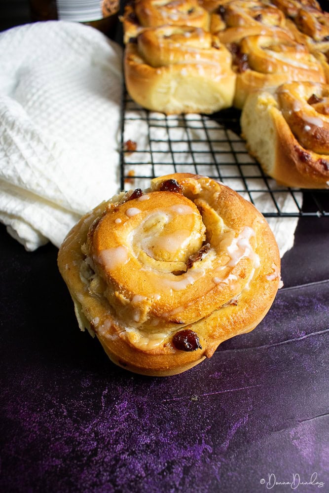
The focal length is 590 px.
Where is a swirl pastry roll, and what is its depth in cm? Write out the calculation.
Pixel: (170, 272)
Opposite edges: (74, 301), (273, 240)
Size in pixels = √((273 - 74)² + (301 - 240)²) = 208 px
Actual size ≈ 9.6 cm
Distance from the camera = focal length × actual size / size in pixels = 590 × 9.6 / 208 = 27.2 cm
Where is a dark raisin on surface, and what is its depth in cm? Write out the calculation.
Pixel: (186, 340)
Opposite edges: (172, 337), (200, 343)
Size in pixels = √((200 - 172)² + (343 - 337)²) = 29 px
Actual size ≈ 1.2 cm
Distance from the camera = focal length × actual size / size in pixels = 590 × 1.2 / 29 = 24.4 cm
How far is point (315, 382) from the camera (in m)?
0.28
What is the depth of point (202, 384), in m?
0.28
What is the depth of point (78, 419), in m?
0.26
